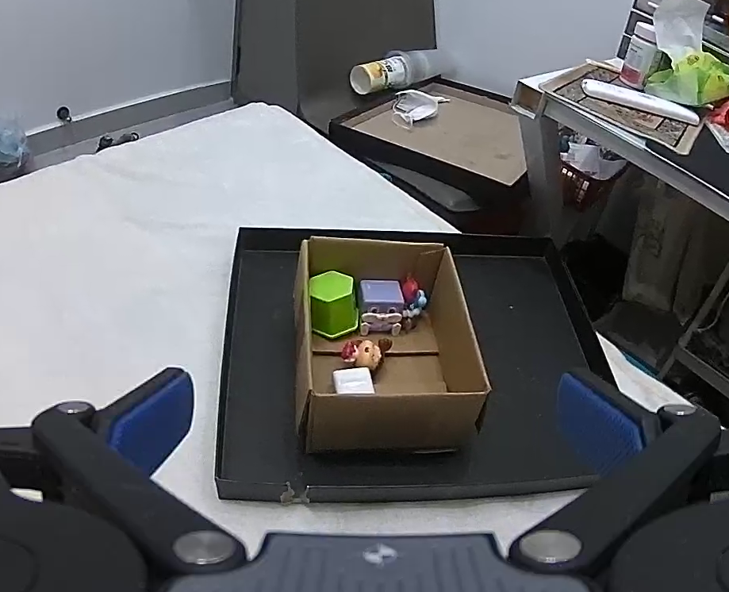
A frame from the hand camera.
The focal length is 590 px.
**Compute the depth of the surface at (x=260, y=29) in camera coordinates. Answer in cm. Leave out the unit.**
173.0

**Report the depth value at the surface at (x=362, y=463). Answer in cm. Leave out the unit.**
51.5

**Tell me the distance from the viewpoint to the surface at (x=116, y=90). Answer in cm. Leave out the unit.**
166.3

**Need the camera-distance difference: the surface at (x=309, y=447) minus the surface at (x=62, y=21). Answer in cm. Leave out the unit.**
-90.2

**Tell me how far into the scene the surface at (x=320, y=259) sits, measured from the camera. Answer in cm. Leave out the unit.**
59.7

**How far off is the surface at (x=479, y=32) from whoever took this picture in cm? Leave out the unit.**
117.3

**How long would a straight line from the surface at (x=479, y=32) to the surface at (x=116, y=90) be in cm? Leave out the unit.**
114.8

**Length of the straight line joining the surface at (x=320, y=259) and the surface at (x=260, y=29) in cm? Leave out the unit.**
141.9

